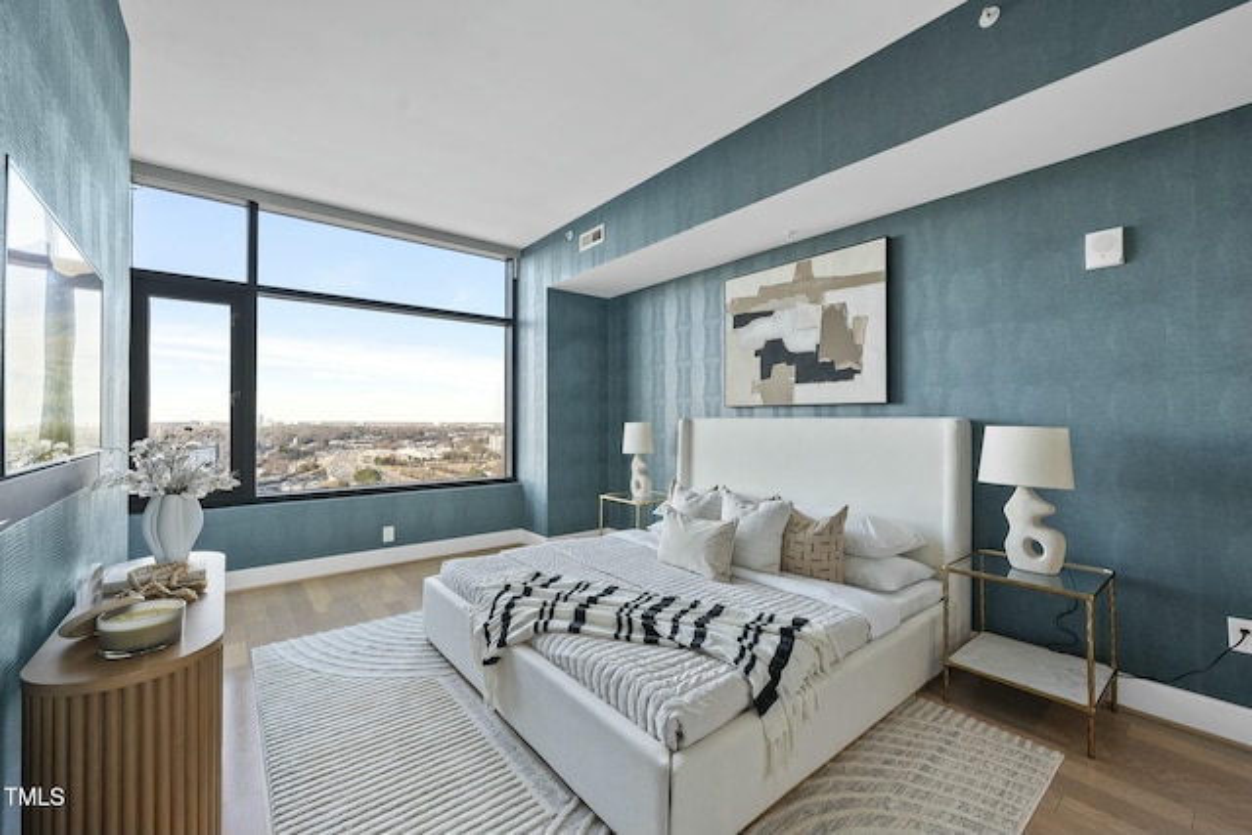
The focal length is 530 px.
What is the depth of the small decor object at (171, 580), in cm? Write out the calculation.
Edge pixels: (126, 577), (207, 585)
Physical span ≈ 27.0 cm
Span in the image = sqrt((207 - 126)^2 + (585 - 577)^2) = 81 px
Distance from the camera = focal length * physical span / span in the image = 530 * 27.0 / 81 = 176.7 cm
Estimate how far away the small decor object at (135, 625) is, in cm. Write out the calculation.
Edge pixels: (95, 633), (185, 611)
Physical span ≈ 22.3 cm
Span in the image = sqrt((185 - 95)^2 + (633 - 611)^2) = 93 px
Distance from the camera = focal length * physical span / span in the image = 530 * 22.3 / 93 = 127.1 cm
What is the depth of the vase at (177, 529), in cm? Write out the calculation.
Edge pixels: (173, 494), (173, 563)
Physical span ≈ 24.7 cm
Span in the image = 563 - 494 = 69 px
Distance from the camera = focal length * physical span / span in the image = 530 * 24.7 / 69 = 189.7 cm
